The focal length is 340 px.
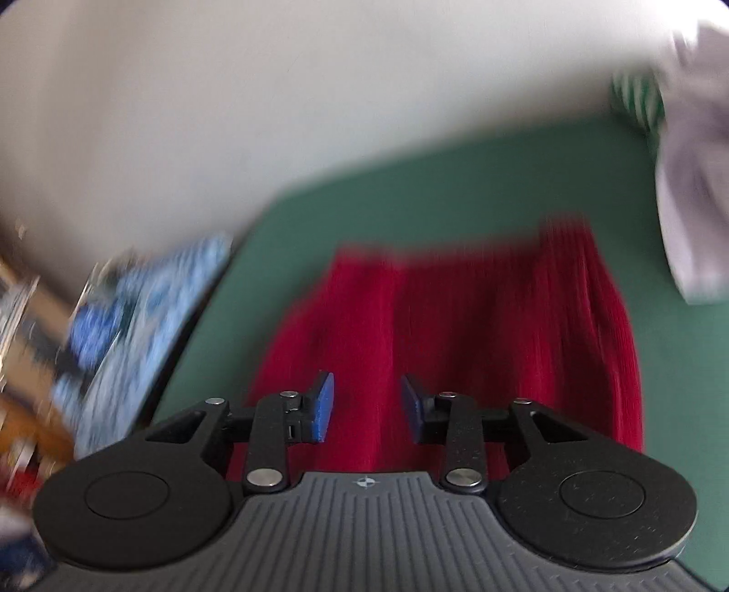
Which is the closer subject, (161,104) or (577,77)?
(577,77)

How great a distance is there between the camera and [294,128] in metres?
0.460

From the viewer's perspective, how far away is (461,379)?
0.637 feet

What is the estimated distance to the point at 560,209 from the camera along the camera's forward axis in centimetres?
24.6

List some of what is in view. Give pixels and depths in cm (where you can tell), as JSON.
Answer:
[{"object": "white wall", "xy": [227, 114], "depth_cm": 45.7}, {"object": "white cloth", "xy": [692, 218]}]

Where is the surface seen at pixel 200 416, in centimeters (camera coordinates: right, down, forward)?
(-4.3, 3.0, 7.9)

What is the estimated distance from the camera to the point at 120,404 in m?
0.455

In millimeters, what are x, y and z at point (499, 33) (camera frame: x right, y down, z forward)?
(154, -303, 277)

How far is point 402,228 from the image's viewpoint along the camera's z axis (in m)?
0.339

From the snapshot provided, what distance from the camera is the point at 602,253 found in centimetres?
19.9

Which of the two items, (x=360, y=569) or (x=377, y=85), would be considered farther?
(x=377, y=85)

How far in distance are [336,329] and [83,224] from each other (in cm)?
113.4

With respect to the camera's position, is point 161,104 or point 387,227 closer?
point 387,227

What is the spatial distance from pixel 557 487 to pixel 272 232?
503 millimetres

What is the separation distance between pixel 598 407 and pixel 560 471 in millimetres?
111

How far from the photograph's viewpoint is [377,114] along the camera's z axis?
0.413 m

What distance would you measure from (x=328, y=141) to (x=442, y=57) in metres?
0.210

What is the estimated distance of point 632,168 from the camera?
0.228 meters
